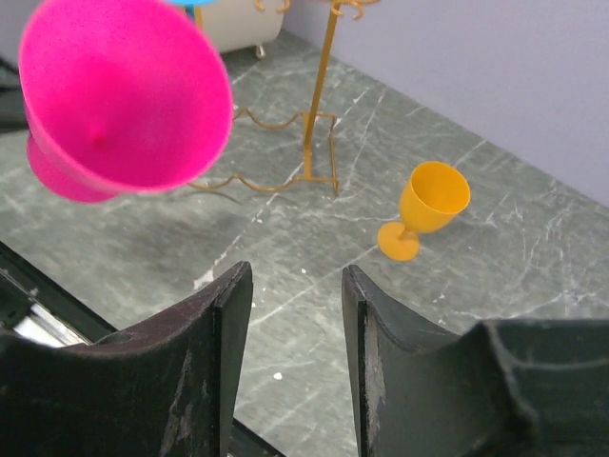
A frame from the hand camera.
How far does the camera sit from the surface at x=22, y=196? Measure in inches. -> Around 22.8 inches.
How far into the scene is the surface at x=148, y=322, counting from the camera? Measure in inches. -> Around 3.5 inches.
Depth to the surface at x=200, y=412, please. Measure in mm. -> Around 88 millimetres.
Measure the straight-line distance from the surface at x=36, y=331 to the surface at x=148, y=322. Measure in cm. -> Around 52.6 centimetres.
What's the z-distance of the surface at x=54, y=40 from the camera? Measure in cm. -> Around 15.7 centimetres.
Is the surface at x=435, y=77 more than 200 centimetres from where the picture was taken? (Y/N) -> N.
